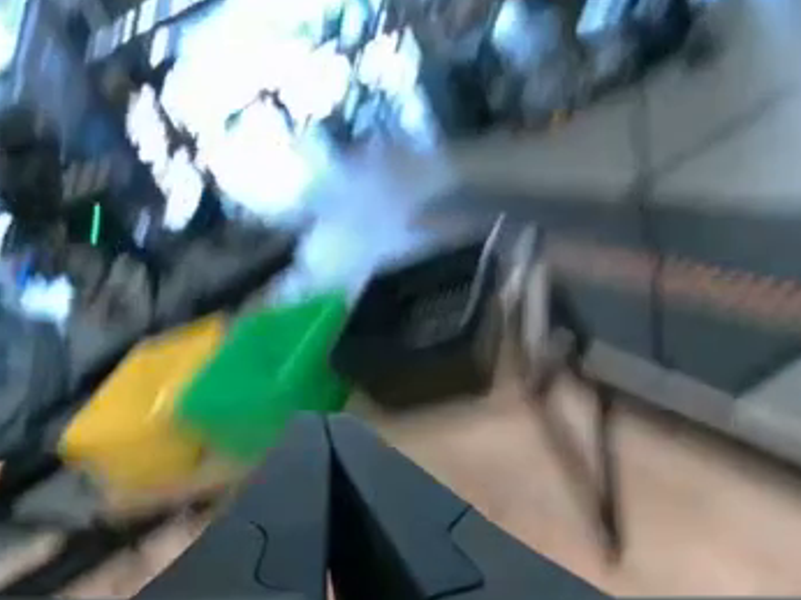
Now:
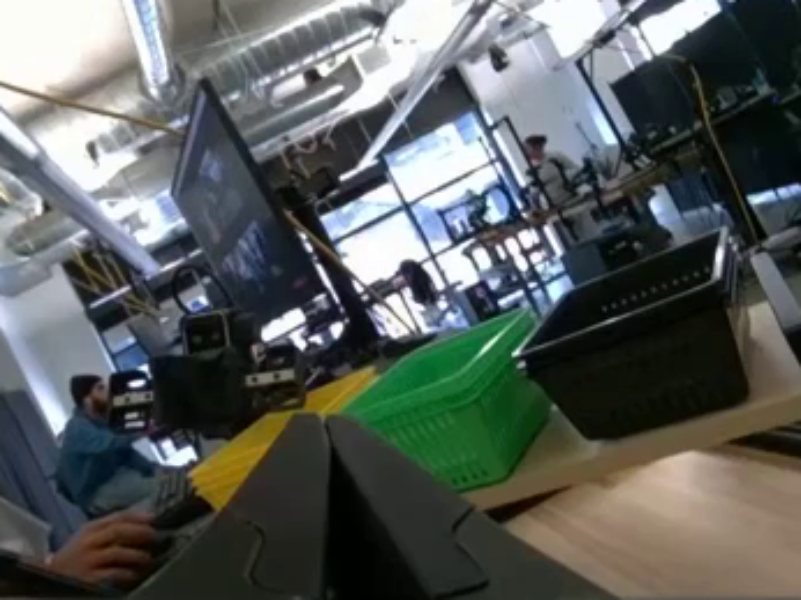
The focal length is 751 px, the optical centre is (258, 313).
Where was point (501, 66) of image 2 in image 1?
out of view
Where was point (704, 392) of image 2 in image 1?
[466, 383]
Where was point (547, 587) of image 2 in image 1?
on the gripper
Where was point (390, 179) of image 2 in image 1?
out of view
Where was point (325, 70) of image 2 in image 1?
out of view
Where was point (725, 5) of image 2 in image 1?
out of view
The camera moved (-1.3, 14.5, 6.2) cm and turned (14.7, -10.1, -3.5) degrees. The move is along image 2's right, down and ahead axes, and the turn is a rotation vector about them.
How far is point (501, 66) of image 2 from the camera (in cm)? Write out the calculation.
Match in image 1: out of view, so can't triangulate
Depth by eye ≈ 486.8 cm
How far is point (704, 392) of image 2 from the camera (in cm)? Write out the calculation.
Match in image 1: (466, 383)
Lens distortion: small
With the camera's turn undone = (466, 383) rotated by (-14.7, 10.1, 3.5) degrees = (626, 619)
Shift in y = 619 - 392 = 227 px
Pixels from centre = 619 - 313 = 306 px
Depth = (focal length · move down - pixels from centre · move ahead) / shift = (751 · 14.5 - 306 · 6.2) / 227 = (10889.5 - 1897.2) / 227 = 8992.3 / 227 = 39.6 cm
